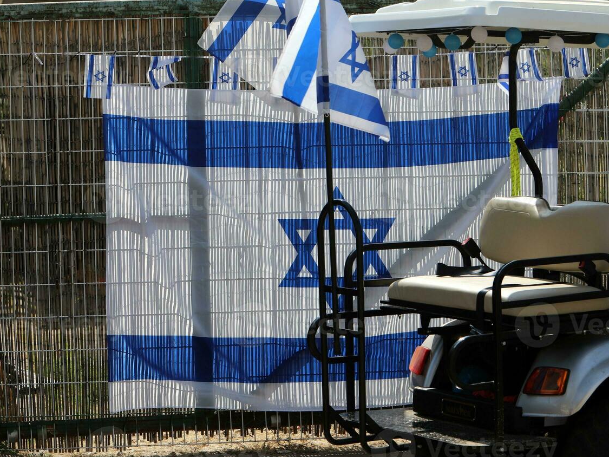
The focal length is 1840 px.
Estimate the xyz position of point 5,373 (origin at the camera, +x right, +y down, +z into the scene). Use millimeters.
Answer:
(-1913, 929, 11753)

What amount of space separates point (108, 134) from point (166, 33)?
2.50 feet

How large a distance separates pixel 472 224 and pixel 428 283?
3.43 m

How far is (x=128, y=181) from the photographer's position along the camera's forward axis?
11.7 m

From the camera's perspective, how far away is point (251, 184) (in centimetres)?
1188

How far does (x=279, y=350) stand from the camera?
471 inches

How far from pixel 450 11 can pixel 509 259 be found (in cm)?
159

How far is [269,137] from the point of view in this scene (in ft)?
39.1

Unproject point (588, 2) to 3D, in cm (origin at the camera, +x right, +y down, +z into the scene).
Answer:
(136, -109, 886)

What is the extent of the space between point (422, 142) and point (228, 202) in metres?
1.37

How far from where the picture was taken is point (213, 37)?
1142cm

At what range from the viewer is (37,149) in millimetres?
11802

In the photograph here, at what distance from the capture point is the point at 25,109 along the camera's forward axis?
11776 millimetres

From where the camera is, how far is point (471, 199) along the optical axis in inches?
480

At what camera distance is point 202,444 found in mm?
12073

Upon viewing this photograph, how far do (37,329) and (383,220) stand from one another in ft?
7.75

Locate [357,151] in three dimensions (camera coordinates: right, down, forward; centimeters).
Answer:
(35, -50, 1208)

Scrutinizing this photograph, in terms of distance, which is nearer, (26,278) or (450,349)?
(450,349)

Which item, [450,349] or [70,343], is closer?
[450,349]

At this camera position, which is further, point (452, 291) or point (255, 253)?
point (255, 253)

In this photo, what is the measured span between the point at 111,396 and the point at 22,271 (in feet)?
3.24
